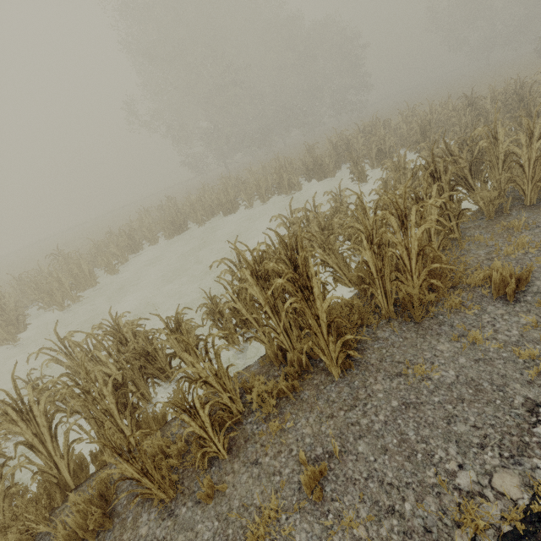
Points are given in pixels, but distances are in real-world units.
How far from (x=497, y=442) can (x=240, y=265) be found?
4.98 m

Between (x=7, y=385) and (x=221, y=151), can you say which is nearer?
(x=7, y=385)

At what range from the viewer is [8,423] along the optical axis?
12.3 feet

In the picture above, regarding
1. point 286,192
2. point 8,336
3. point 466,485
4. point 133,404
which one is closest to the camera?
point 466,485

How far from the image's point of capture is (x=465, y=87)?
25.3 m

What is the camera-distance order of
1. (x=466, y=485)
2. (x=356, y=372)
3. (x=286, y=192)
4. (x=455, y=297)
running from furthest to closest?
(x=286, y=192)
(x=455, y=297)
(x=356, y=372)
(x=466, y=485)

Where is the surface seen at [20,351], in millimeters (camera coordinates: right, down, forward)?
(-9076, 2933, 9828)

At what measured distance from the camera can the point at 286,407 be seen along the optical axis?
3508mm

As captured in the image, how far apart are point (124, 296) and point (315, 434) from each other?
35.7 ft

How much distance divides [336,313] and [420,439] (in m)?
1.60

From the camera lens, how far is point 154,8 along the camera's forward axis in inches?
826

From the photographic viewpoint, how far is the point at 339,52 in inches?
1266

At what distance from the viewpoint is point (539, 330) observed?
127 inches

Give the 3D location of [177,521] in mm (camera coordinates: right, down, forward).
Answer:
(-972, 2617, 2814)

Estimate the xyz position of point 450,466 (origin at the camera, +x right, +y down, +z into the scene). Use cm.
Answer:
(162, 177, 244)

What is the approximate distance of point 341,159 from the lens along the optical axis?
15.4 m

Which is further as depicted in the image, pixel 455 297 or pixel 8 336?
pixel 8 336

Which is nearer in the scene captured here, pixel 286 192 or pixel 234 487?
pixel 234 487

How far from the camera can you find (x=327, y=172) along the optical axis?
578 inches

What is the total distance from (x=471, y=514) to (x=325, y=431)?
53.3 inches

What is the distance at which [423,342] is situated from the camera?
3.63 metres

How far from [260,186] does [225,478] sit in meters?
13.5
